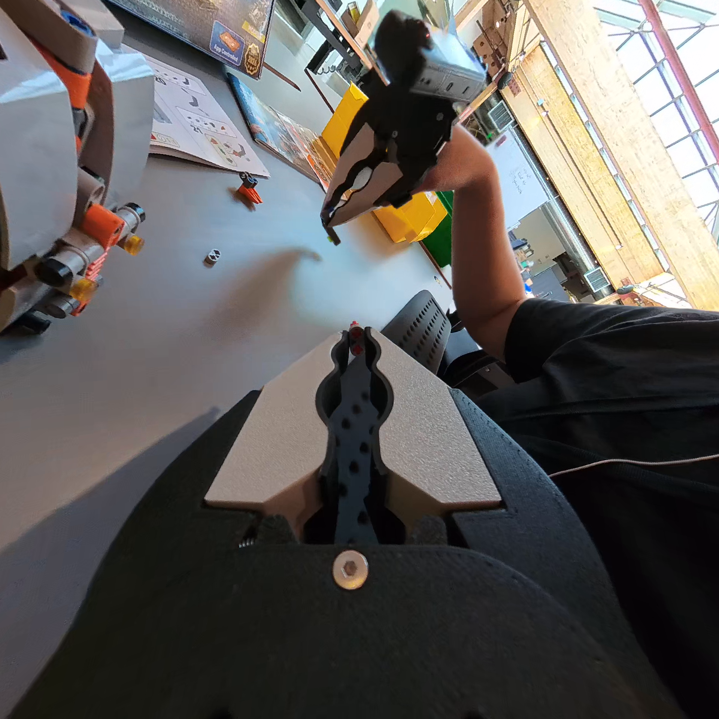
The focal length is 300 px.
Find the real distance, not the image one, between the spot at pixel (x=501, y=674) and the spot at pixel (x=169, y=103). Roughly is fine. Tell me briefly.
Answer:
41 cm
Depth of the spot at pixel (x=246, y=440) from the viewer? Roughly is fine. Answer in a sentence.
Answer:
The depth is 8 cm.
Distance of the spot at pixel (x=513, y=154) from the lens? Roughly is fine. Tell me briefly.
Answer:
About 330 cm.
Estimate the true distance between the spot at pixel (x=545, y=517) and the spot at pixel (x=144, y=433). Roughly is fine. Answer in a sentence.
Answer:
They're about 17 cm apart.
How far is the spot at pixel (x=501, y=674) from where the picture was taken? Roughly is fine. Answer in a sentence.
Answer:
The depth is 4 cm.
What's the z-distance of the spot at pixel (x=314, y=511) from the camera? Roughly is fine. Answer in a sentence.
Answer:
I'd say 8 cm.
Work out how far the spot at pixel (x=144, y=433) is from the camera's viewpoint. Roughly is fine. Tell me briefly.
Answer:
Depth: 15 cm.
